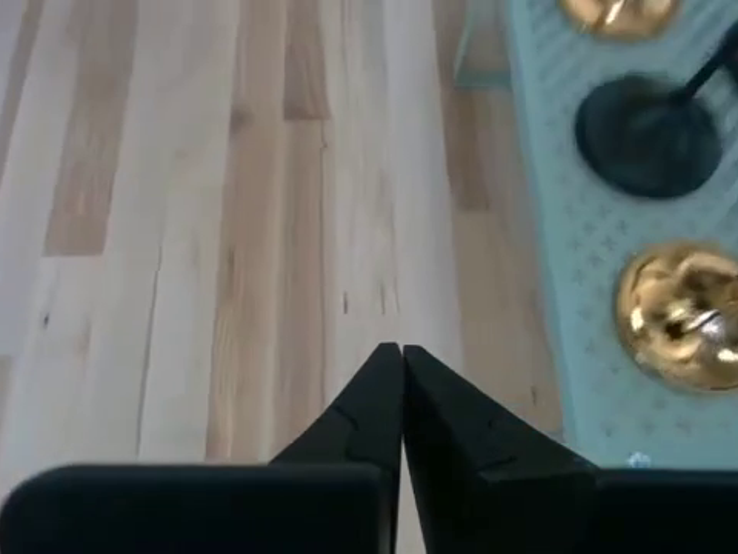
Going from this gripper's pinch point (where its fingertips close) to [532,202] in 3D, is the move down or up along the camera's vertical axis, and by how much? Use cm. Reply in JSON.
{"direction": "up", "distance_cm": 5.5}

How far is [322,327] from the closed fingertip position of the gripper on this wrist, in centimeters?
24.7

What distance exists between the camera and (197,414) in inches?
12.99

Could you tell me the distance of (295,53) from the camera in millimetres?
430

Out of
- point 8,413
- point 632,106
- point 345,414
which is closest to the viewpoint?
point 345,414

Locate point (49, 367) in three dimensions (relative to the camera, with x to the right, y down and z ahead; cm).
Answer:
(-22.1, 6.2, 33.7)

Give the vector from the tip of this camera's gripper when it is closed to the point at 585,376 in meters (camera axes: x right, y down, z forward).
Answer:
(0.081, 0.022, 0.098)

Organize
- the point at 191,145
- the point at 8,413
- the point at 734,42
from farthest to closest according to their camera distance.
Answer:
the point at 191,145 > the point at 8,413 > the point at 734,42

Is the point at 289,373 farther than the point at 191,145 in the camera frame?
No

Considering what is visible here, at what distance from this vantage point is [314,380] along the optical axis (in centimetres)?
34.0

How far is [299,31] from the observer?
1.435 ft

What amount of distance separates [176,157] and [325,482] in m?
0.404

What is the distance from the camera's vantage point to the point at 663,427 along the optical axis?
0.662 ft

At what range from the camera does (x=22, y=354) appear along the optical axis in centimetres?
33.9

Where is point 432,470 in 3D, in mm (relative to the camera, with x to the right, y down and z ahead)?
(10, 30, 78)

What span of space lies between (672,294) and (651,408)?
48 millimetres

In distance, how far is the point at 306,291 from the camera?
0.360 m

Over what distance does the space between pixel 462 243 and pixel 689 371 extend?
192mm

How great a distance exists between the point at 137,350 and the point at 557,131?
29.7cm

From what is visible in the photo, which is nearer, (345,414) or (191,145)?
(345,414)

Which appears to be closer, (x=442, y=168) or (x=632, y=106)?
(x=632, y=106)

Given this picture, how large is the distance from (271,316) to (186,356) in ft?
0.210

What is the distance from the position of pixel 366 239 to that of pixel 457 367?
4.46 inches

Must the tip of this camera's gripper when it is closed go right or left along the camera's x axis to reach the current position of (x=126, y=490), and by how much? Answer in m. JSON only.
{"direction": "left", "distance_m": 0.024}

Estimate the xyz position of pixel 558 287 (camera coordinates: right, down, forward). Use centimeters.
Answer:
(8.2, 0.4, 22.0)

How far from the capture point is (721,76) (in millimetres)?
262

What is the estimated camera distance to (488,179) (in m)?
0.394
